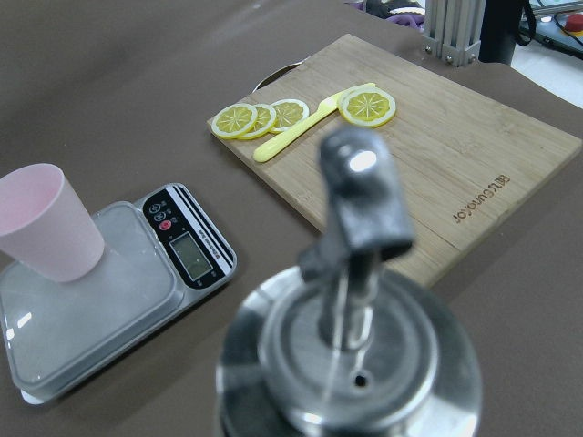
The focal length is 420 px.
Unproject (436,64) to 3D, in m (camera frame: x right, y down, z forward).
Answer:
(0.179, -0.190, 0.521)

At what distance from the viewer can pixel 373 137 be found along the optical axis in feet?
0.362

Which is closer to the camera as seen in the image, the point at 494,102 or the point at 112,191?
the point at 494,102

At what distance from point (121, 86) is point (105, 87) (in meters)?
0.028

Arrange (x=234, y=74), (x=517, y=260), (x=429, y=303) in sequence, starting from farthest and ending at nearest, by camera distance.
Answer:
(x=234, y=74)
(x=517, y=260)
(x=429, y=303)

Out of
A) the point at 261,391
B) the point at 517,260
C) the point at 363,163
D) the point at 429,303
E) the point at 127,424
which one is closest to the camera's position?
the point at 363,163

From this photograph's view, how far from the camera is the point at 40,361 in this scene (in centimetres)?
33.3

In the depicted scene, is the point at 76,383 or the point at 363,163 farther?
the point at 76,383

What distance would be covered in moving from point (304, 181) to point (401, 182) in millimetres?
95

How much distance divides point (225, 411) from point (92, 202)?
1.371ft

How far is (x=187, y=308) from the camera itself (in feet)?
1.187

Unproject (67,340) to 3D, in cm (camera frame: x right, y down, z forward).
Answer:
(-18.2, 10.0, 34.1)

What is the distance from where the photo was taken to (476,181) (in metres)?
0.388

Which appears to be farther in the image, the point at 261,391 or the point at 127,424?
the point at 127,424

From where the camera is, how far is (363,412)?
5.09 inches

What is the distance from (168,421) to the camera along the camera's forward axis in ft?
1.062

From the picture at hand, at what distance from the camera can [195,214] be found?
421 mm

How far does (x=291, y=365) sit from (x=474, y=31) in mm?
479

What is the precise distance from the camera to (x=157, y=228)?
0.418 meters

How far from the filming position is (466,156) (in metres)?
0.409

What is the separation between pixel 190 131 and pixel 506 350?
423 millimetres

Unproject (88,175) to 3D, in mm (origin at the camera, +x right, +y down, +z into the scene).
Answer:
(-254, -52, 525)

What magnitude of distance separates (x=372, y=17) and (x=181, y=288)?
0.493m
